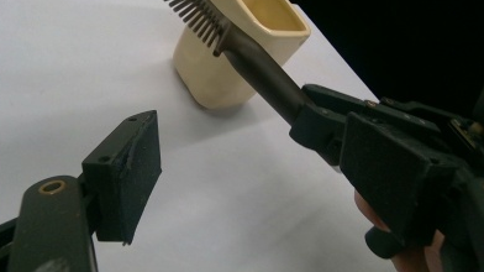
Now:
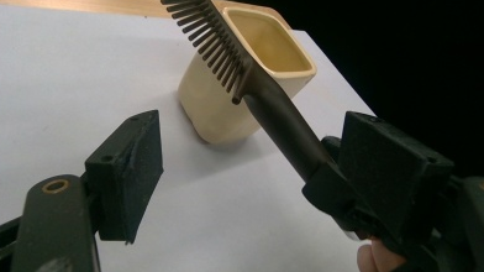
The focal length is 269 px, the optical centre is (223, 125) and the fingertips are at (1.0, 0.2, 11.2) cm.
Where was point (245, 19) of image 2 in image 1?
out of view
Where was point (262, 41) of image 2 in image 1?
[256, 4]
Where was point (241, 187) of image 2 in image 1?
[238, 150]
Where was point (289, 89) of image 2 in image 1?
[282, 48]
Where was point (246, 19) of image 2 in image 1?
out of view
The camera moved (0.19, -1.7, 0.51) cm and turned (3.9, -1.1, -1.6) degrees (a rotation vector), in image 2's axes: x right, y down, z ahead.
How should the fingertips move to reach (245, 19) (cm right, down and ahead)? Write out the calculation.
In image 1: out of view, so can't triangulate
Estimated depth ≈ 25.4 cm
Right of the camera = (x − centre x) × depth / focal length = (245 − 223) × 25.4 / 269 = 2.1 cm
Down from the camera = (y − centre y) × depth / focal length = (19 − 125) × 25.4 / 269 = -10.0 cm
Offset = (right, down, depth) − fingertips = (2.1, -10.0, 25.4) − (1.0, 0.2, 11.2) = (1.1, -10.2, 14.2) cm
Is that point where the fingertips would close? no
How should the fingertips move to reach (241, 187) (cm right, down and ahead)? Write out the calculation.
In image 1: (238, 150)
Lens distortion: small
With the camera's turn undone = (238, 150) rotated by (-3.9, 1.1, 1.6) degrees = (242, 169)
Disparity in y = 169 − 187 = -18 px
Pixels from centre = 169 − 125 = 44 px
Depth = (focal length × move down − pixels from centre × move ahead) / disparity = (269 × (-1.7) − 44 × 0.51) / (-18) = (-457.3 − 22.44) / (-18) = -479.74 / (-18) = 26.7 cm
Right of the camera = (x − centre x) × depth / focal length = (241 − 223) × 26.7 / 269 = 1.8 cm
Down from the camera = (y − centre y) × depth / focal length = (187 − 125) × 26.7 / 269 = 6.2 cm
Offset = (right, down, depth) − fingertips = (1.8, 6.2, 26.7) − (1.0, 0.2, 11.2) = (0.8, 6.0, 15.5) cm
Is that point where the fingertips would close? no
